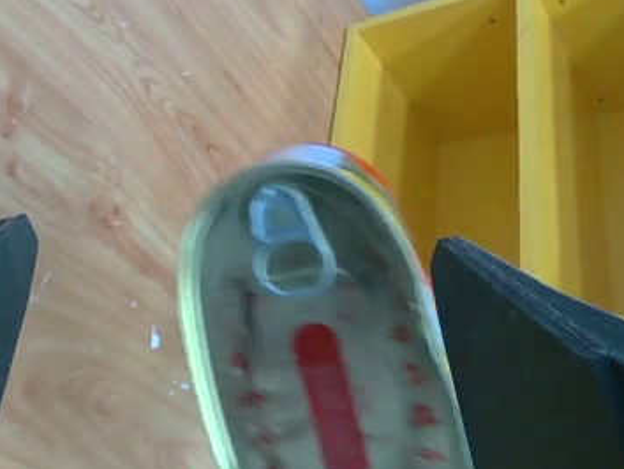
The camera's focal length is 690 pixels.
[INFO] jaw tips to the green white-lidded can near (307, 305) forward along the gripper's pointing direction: 0.012 m
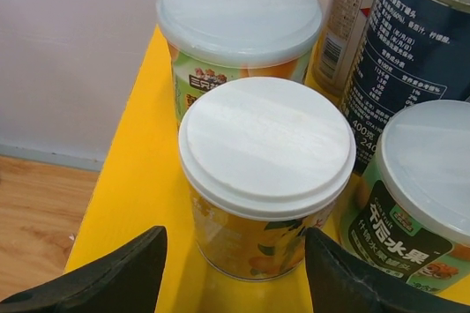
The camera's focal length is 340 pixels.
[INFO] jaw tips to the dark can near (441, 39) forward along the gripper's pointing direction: 0.049 m
